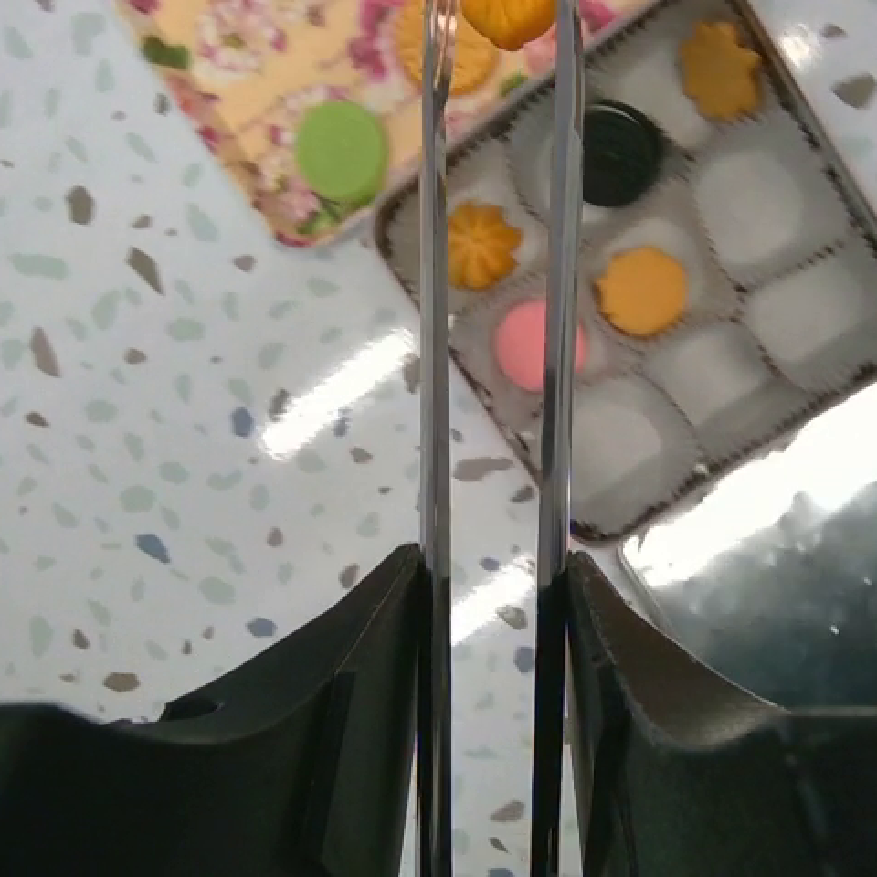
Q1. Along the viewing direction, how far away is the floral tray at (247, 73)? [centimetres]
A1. roughly 34.0 centimetres

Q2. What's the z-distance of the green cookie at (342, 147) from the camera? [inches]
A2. roughly 13.3 inches

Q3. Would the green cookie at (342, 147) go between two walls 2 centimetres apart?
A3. no

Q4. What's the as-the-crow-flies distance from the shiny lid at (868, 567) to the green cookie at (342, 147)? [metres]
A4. roughly 0.334 metres

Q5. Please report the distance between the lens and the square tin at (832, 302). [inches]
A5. roughly 13.2 inches

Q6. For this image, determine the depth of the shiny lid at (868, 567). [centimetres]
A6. roughly 36.3 centimetres

